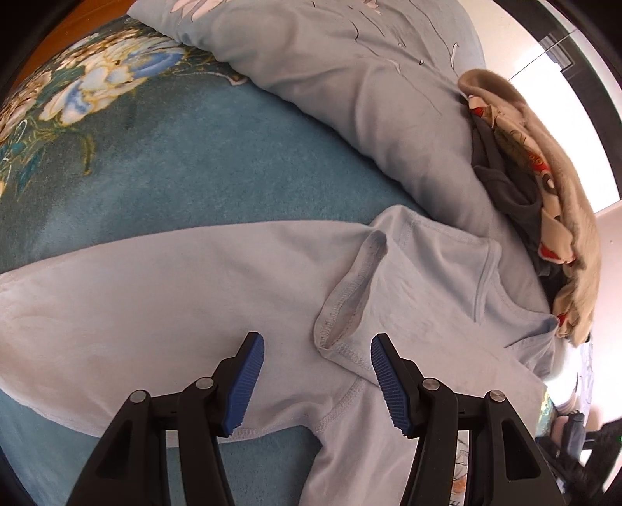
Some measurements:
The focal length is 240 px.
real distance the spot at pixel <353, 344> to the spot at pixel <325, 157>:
14.0 centimeters.
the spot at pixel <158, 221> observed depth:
11.8 centimeters.
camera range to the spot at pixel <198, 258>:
12.1 centimeters.
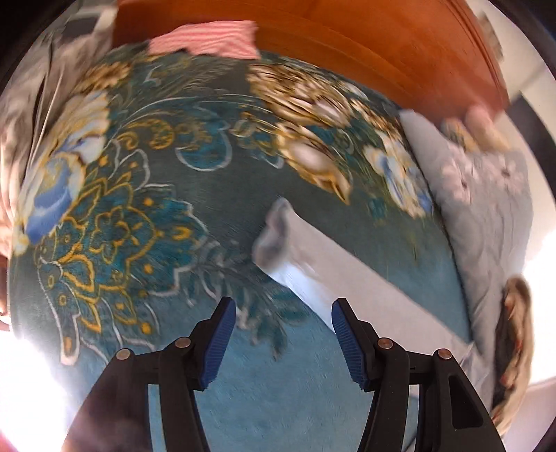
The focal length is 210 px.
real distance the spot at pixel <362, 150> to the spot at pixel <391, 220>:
13.0 centimeters.
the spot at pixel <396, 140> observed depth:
39.4 centimeters.
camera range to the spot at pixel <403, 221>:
28.6 centimeters.
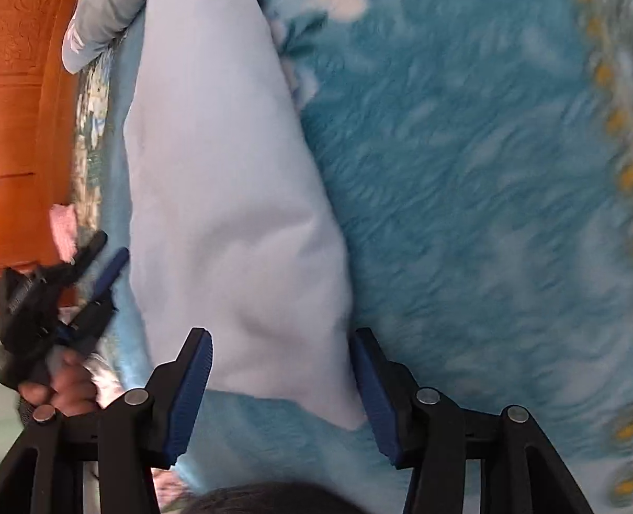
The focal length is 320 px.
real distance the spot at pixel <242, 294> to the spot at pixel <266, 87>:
8.9 centimeters.
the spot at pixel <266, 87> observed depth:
11.9 centimeters.
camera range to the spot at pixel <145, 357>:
34.4 centimeters.
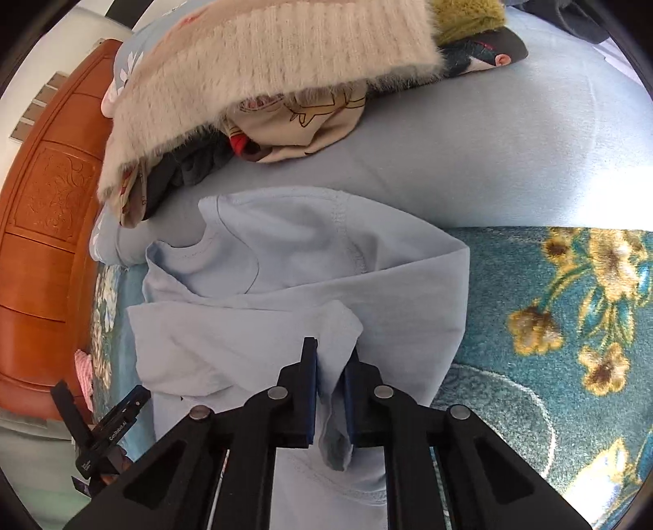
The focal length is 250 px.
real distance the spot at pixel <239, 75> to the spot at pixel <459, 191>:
11.6 centimeters.
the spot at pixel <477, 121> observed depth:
8.0 centimeters.
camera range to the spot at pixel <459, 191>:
9.6 centimeters.
